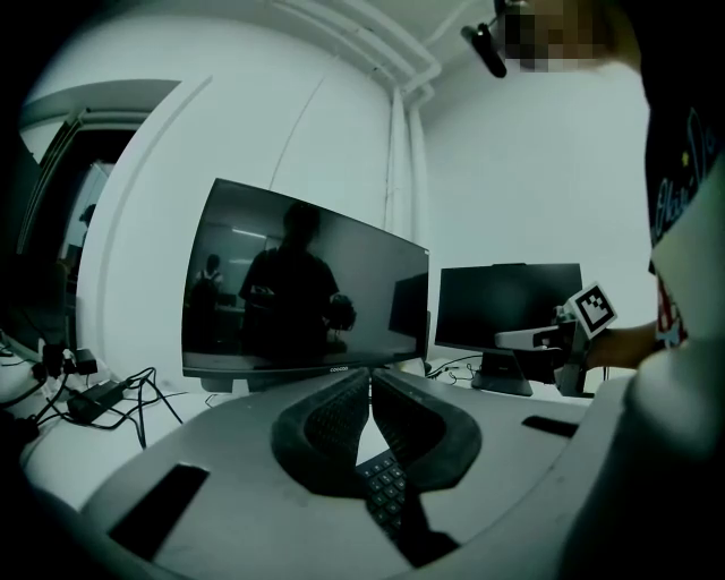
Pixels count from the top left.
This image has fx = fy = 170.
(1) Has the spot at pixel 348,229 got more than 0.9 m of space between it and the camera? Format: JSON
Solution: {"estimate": false}
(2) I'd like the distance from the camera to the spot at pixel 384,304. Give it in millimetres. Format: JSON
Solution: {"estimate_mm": 442}
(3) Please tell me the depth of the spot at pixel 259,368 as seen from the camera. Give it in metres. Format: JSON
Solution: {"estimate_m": 0.270}
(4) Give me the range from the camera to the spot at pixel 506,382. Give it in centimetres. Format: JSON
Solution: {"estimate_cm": 46.0}
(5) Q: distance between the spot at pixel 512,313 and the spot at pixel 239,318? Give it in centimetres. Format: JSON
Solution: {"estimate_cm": 77.2}
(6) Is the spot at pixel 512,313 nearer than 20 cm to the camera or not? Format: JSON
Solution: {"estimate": false}
